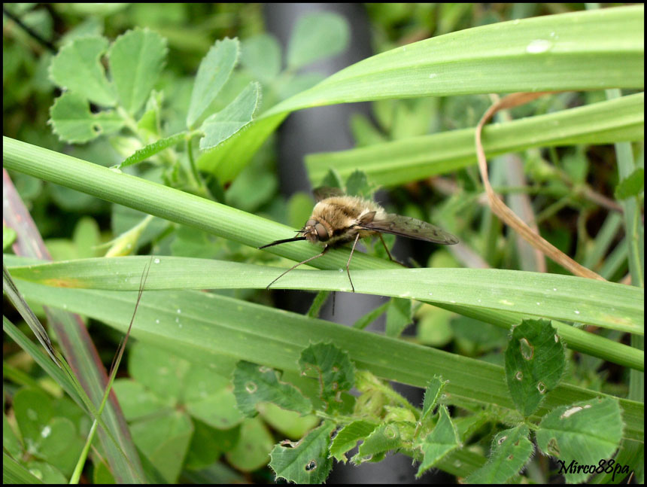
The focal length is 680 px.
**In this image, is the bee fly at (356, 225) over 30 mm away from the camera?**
Yes

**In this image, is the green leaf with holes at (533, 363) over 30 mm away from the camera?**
Yes

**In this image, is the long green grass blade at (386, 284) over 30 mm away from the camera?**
Yes

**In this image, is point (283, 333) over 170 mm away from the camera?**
No

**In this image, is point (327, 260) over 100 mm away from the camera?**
No

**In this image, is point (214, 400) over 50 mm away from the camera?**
Yes

